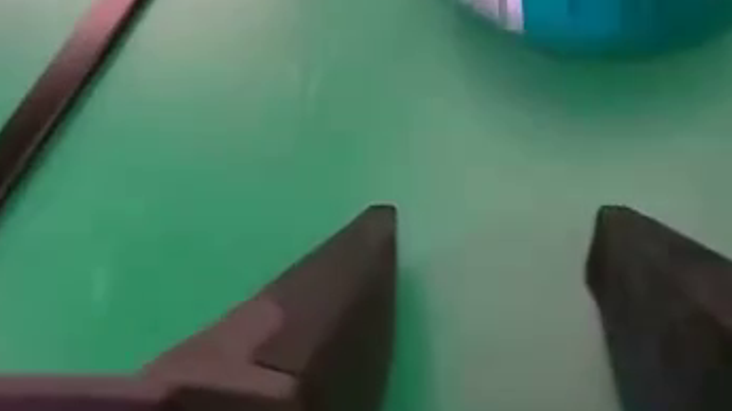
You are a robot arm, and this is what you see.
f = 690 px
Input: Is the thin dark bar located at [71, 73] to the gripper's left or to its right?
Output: left
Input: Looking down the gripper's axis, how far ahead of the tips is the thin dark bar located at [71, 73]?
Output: 4.4cm
